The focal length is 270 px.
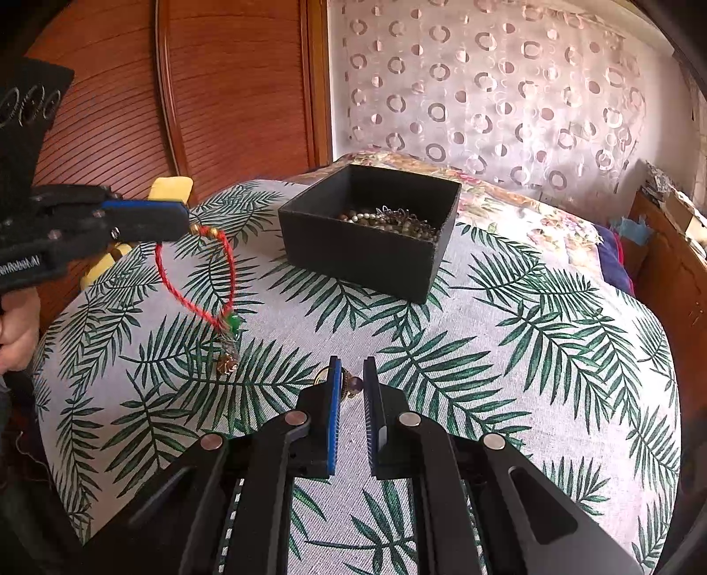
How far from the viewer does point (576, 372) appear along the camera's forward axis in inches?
5.77

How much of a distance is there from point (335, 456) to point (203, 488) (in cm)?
3.9

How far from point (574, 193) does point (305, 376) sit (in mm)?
2135

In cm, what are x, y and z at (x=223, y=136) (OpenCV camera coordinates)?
(-47.3, -59.5, 79.4)

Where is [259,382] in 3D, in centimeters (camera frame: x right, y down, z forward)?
(-5.9, 5.3, 16.0)

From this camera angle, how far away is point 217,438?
6.5 centimetres

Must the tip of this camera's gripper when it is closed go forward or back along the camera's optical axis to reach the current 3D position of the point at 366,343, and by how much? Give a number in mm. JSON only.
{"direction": "forward", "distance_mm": 51}

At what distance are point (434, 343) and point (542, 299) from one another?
0.12 metres

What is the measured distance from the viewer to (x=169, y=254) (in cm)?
27.5

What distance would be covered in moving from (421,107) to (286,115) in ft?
3.72

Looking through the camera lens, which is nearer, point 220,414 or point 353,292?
point 220,414

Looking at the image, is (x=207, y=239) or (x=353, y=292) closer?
(x=353, y=292)

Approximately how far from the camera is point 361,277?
21.2 centimetres

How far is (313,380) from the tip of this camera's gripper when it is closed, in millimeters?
43

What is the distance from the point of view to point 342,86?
1.72 meters

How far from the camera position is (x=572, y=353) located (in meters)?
0.16

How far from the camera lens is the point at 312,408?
0.281ft

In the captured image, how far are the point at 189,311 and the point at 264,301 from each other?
0.07 meters

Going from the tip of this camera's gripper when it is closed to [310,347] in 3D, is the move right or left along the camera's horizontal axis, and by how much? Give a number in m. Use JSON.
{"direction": "left", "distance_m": 0.029}

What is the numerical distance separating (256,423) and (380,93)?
2235 millimetres

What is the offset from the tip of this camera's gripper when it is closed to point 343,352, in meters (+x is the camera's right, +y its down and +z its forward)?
(-0.006, -0.001, 0.046)

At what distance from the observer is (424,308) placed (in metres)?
0.20

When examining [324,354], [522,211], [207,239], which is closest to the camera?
[324,354]

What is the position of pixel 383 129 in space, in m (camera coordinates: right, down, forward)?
(0.250, -1.330, 1.839)

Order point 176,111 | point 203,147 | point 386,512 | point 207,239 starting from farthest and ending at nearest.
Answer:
point 203,147 > point 176,111 > point 207,239 > point 386,512

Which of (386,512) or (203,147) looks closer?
(386,512)

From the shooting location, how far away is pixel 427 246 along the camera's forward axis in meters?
0.17
